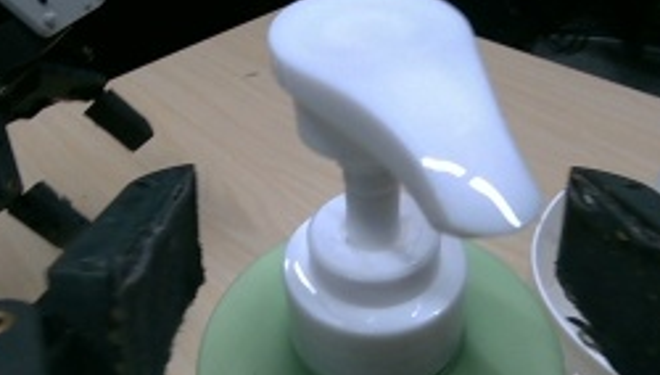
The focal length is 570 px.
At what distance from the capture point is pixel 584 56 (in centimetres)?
186.1

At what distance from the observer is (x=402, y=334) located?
0.102m

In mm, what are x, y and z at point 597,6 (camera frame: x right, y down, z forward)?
(930, -628, 1963)

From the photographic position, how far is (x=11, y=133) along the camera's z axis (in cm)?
54.1

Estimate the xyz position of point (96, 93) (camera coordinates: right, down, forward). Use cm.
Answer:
(-14.1, -5.7, 34.3)

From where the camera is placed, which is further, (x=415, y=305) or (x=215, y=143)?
(x=215, y=143)

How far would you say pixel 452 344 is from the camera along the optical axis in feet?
0.373

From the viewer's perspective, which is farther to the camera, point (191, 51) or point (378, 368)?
point (191, 51)

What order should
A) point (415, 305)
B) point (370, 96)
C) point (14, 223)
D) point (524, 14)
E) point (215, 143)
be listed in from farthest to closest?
point (524, 14) > point (215, 143) > point (14, 223) > point (415, 305) > point (370, 96)

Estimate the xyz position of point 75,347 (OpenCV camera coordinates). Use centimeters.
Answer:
(-3.0, 1.9, 6.9)

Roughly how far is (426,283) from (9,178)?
0.799 feet

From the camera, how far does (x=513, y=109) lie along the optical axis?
0.527m

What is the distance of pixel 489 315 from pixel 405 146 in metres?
0.065

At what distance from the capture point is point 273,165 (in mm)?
485

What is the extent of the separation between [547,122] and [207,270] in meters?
0.319

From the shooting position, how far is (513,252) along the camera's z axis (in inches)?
15.40

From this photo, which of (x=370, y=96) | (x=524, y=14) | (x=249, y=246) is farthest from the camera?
(x=524, y=14)

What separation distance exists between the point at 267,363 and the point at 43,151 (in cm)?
46.9

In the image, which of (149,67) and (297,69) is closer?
(297,69)

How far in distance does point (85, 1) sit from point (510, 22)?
1.862 m

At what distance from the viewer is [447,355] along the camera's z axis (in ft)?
0.372

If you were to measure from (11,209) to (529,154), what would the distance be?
0.379 m

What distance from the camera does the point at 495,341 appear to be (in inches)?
4.77
